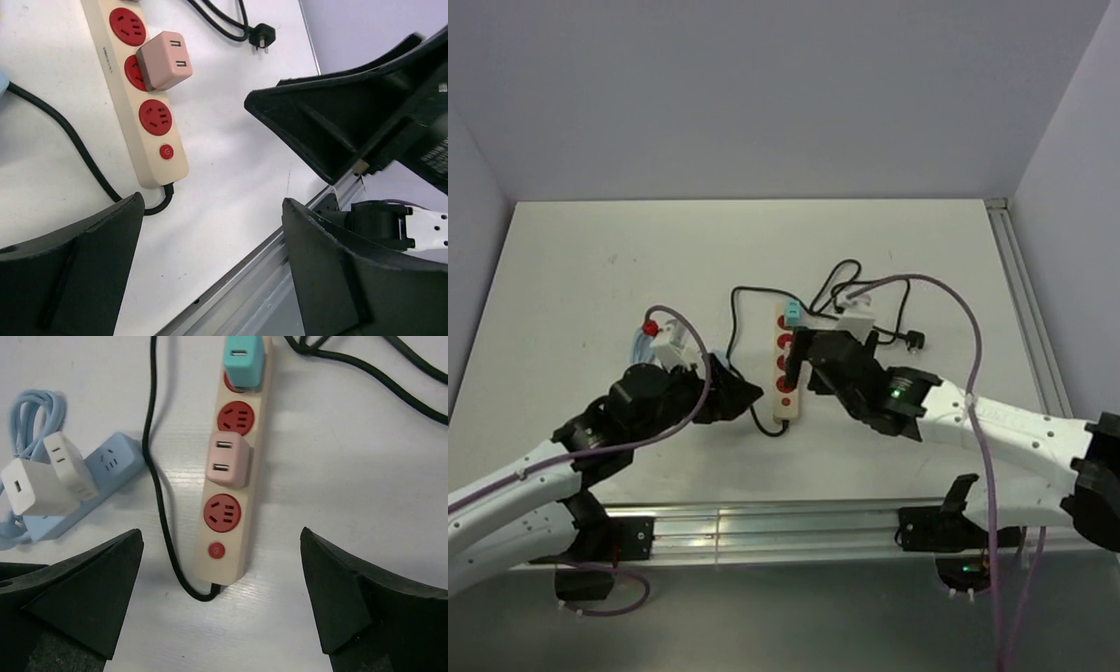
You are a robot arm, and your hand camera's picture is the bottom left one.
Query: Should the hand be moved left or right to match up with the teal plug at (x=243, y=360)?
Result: Going by the photo, right.
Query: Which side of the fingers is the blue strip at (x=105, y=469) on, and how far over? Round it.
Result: 0.13 m left, more or less.
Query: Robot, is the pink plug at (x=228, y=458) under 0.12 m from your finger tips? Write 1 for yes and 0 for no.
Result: 1
